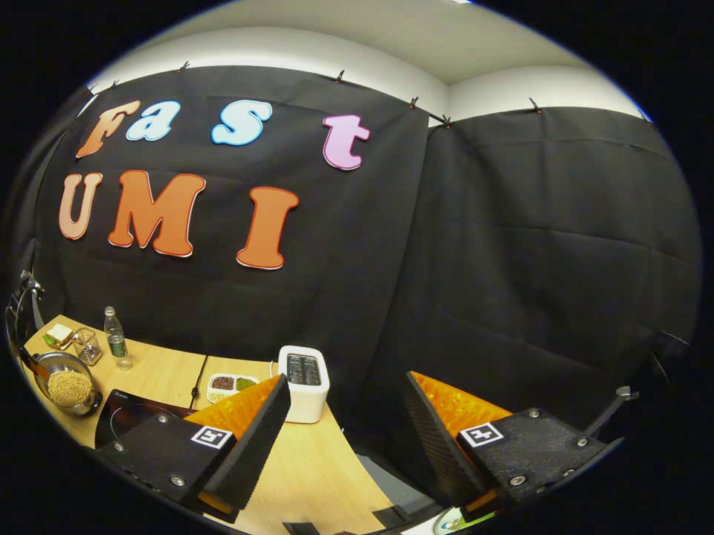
> Pick the nearer of pixel <396, 180> and pixel <289, 358>.
pixel <289, 358>
> Give me the depth of pixel <493, 280>.
about 61 cm
> For pixel <459, 297> and pixel <335, 349>, whose distance to the camera is larger?
pixel <335, 349>
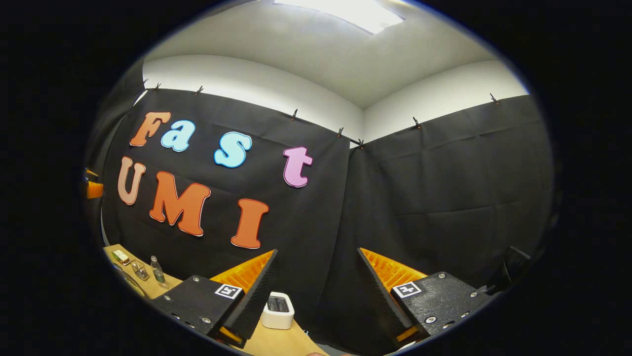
> Pick the nearer of pixel <344, 86> and pixel <256, 98>.
pixel <256, 98>
> Give me the depth of pixel <410, 107>.
about 127 cm
> For pixel <335, 159> and pixel <267, 155>, whose distance to the camera is larger?
pixel <335, 159>
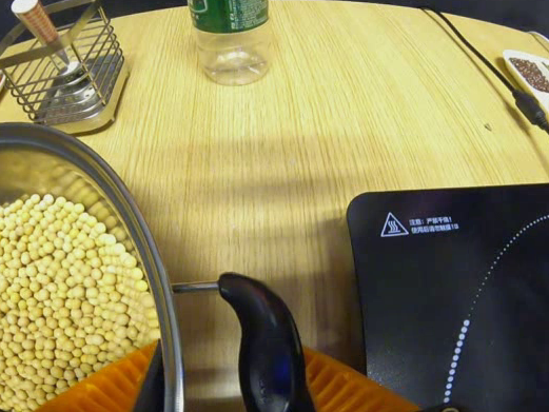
> Pick the nearer of pixel <271, 171> and pixel <143, 94>.
pixel <271, 171>
> Give me the depth of pixel <305, 399>.
about 9 cm
> For pixel <198, 7> and pixel <327, 108>, whose distance to the camera is larger?
pixel <327, 108>
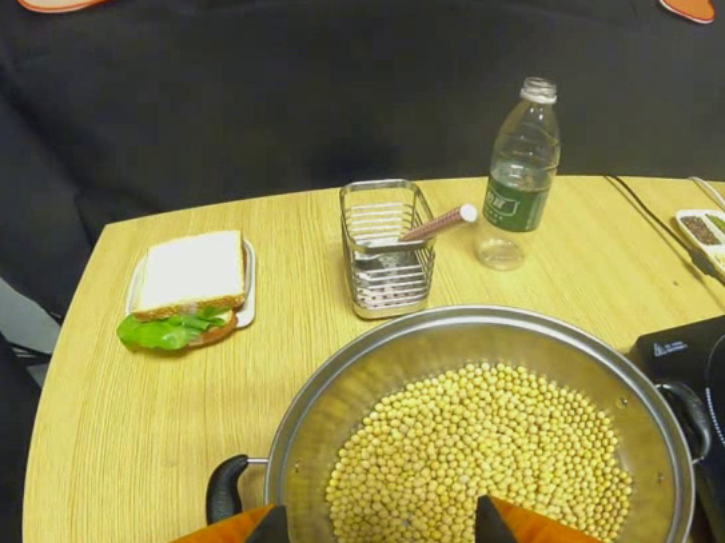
> Pick the nearer of pixel <371, 498> and pixel <154, 47>.
pixel <371, 498>
> Give me the depth of pixel <501, 79>.
about 53 cm
> For pixel <628, 86> and pixel <473, 415>, whose distance to the camera is larger?
pixel <628, 86>
